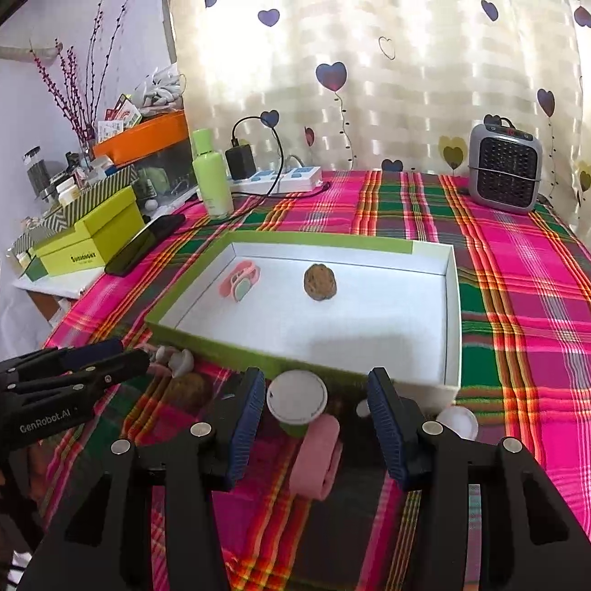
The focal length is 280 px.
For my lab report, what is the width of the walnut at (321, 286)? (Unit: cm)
2.6 centimetres
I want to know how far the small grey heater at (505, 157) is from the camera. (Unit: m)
That's 0.288 metres.
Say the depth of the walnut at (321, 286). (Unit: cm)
Depth: 23.4 centimetres.
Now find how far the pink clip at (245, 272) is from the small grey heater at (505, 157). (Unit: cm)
Around 38.6 centimetres.
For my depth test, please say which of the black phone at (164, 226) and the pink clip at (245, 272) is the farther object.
That's the black phone.
